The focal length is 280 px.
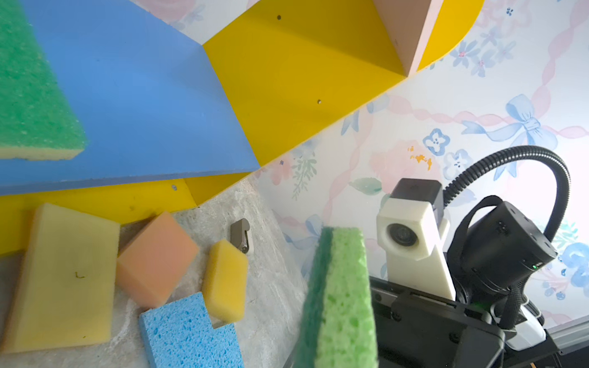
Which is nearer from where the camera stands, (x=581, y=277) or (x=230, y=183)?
(x=230, y=183)

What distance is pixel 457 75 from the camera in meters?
0.659

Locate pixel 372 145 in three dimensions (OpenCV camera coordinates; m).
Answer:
(0.212, -0.096, 0.741)

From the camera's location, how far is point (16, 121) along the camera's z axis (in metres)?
0.166

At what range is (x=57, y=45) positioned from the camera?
236 millimetres

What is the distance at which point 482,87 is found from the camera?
25.13 inches

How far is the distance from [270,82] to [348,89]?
0.119 meters

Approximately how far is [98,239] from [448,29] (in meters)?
0.467

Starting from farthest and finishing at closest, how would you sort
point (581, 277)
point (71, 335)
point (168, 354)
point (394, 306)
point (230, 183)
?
1. point (581, 277)
2. point (230, 183)
3. point (168, 354)
4. point (71, 335)
5. point (394, 306)

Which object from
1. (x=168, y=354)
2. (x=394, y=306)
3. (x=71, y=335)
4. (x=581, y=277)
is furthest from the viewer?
(x=581, y=277)

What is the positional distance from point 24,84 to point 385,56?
0.365 meters

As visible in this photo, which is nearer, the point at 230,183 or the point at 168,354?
the point at 168,354

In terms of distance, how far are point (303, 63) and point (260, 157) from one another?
147 mm

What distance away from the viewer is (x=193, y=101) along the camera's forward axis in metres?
0.370

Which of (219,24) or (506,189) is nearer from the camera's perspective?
(506,189)

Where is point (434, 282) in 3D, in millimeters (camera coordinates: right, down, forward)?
(105, 69, 198)

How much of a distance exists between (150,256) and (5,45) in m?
0.234

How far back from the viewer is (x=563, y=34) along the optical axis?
576 mm

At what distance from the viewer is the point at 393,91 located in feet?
2.350

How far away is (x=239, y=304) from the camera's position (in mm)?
447

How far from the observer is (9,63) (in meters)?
0.177

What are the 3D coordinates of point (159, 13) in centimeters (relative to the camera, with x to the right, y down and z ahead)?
(-28.9, -34.8, 67.2)

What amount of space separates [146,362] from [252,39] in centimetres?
41.5
